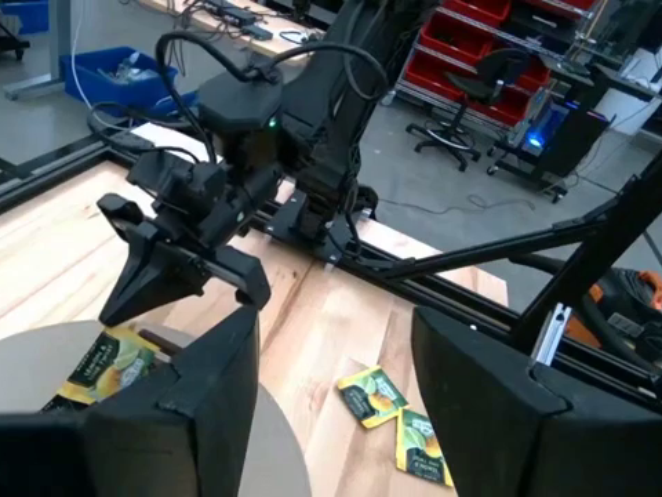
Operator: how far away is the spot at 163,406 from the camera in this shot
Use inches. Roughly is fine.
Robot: 2 in
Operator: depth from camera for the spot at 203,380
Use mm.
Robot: 68 mm
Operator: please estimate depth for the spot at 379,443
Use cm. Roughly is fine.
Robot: 49 cm
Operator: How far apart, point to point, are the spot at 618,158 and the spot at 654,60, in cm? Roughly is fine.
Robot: 132 cm
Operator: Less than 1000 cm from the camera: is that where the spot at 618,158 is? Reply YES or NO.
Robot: YES
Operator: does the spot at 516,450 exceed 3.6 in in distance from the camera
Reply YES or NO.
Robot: NO
